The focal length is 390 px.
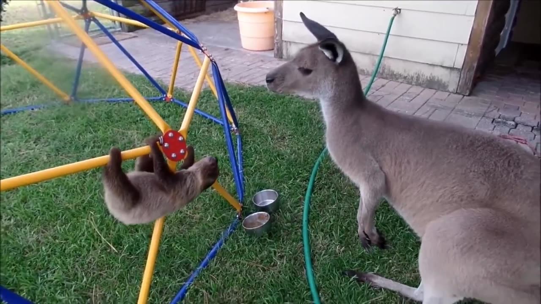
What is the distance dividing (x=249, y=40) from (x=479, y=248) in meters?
6.45

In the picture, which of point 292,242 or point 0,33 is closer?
point 0,33

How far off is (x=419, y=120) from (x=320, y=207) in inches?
48.7

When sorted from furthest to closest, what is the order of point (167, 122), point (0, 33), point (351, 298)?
point (167, 122), point (351, 298), point (0, 33)

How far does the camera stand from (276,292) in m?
2.58

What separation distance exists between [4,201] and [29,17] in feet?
5.76

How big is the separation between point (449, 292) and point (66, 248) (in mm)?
2597

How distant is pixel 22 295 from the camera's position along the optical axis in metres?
2.60

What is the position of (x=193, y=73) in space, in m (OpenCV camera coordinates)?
(-1.26, -1.29, 6.41)

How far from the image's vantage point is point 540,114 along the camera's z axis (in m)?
0.83

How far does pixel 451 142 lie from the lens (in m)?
2.16

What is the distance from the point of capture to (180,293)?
98.7 inches

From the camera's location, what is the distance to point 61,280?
2689mm

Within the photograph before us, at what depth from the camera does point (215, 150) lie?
4102mm

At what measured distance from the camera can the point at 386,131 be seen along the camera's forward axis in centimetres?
243

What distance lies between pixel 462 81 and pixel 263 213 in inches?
149

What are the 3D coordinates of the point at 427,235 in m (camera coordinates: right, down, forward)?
(0.81, 0.43, 2.01)

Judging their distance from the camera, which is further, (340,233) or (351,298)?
(340,233)

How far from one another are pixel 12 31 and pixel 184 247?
6.21 ft

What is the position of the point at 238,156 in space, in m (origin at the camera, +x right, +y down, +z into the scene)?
(-0.30, 0.04, 3.71)

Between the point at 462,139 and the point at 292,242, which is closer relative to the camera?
the point at 462,139

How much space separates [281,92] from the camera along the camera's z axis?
2.82 metres

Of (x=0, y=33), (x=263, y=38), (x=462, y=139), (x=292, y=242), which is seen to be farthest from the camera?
(x=263, y=38)
